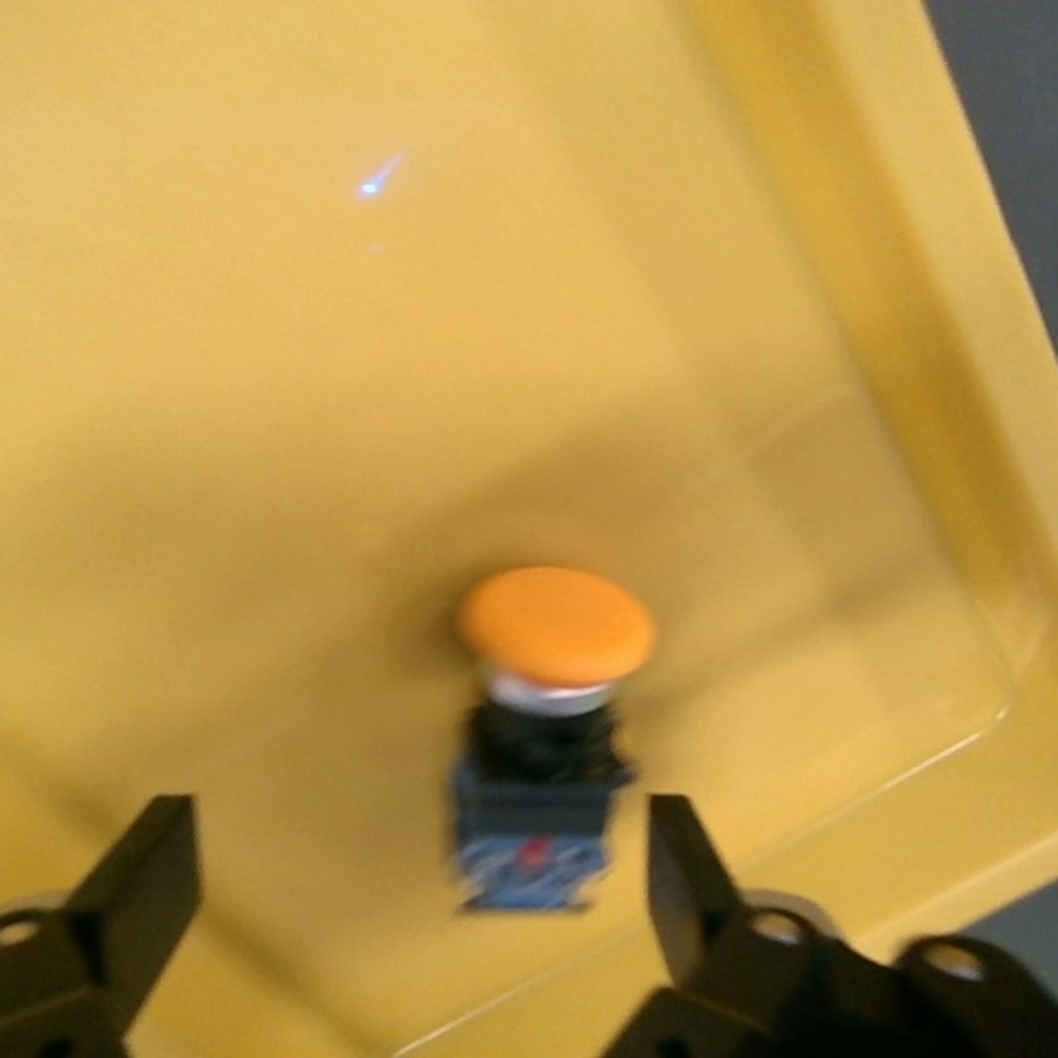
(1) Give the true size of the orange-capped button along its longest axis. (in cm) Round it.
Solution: Roughly 4 cm.
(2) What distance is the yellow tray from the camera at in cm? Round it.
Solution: Roughly 17 cm.
